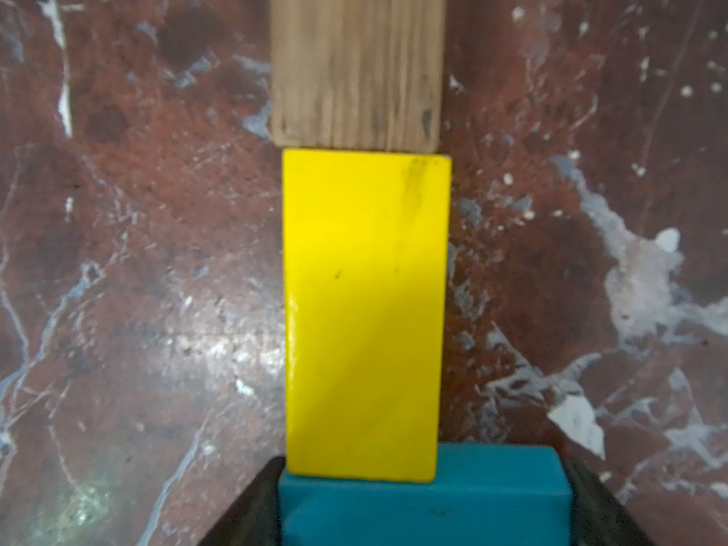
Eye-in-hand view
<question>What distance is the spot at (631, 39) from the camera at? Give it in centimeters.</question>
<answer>approximately 7.2 centimeters</answer>
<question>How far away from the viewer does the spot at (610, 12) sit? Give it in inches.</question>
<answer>approximately 2.8 inches</answer>
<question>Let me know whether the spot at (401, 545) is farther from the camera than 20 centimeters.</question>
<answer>no</answer>
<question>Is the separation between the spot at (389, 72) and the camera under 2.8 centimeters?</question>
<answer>no</answer>
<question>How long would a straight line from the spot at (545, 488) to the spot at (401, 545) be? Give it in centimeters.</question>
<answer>approximately 3.1 centimeters</answer>
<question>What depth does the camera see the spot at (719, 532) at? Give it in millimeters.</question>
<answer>approximately 93 millimeters</answer>
